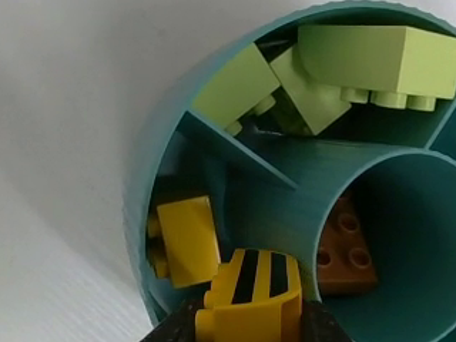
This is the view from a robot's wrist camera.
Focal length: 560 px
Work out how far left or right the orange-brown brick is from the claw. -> Right by 3.3 centimetres
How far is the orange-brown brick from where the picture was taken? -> 20.4 centimetres
